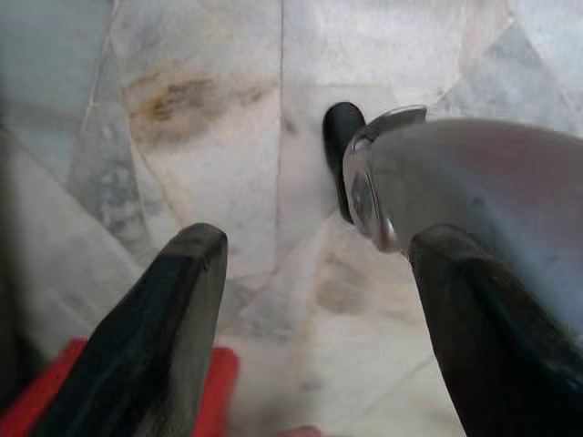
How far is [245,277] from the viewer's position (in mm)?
642

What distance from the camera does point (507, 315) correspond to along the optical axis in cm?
6.2

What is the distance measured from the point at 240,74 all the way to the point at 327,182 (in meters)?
0.216

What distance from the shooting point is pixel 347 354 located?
675mm

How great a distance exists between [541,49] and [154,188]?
63.9 cm

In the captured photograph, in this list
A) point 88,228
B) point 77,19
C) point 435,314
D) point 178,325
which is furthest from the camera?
point 88,228

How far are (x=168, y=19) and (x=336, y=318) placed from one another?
560mm

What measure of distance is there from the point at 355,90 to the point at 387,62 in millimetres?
62

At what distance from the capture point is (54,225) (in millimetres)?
639

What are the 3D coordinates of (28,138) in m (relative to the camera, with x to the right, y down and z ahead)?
(-0.437, -0.131, 0.611)

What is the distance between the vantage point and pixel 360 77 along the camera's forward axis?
557 mm

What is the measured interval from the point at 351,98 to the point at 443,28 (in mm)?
166

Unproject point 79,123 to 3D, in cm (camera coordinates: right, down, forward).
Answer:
(-34.6, -15.4, 60.0)

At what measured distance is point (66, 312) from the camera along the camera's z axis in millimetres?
685

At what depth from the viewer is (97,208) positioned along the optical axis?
0.629 meters

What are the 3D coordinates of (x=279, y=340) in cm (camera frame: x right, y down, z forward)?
(-2.2, 22.5, 67.0)

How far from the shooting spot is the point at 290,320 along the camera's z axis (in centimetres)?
66.1

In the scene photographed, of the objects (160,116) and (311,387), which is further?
(311,387)

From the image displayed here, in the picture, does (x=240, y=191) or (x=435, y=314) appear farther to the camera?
(x=240, y=191)

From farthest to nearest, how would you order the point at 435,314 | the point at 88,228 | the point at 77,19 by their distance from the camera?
the point at 88,228 → the point at 77,19 → the point at 435,314

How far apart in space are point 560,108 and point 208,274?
664 mm

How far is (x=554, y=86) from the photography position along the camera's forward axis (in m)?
0.548

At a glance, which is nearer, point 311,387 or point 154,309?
point 154,309
